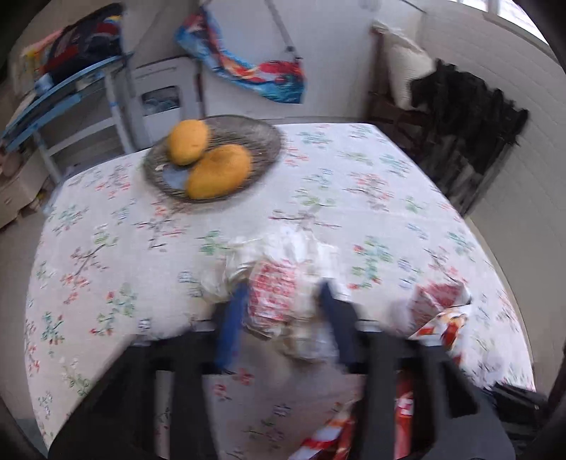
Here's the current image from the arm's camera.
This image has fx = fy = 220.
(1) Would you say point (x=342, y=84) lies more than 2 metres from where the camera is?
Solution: no
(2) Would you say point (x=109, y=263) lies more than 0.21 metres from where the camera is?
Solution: no
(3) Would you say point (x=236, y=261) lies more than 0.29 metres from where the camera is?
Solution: no
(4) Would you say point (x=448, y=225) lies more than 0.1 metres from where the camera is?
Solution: yes
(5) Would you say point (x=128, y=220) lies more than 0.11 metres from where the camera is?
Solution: yes
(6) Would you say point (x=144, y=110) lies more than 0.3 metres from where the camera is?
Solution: yes
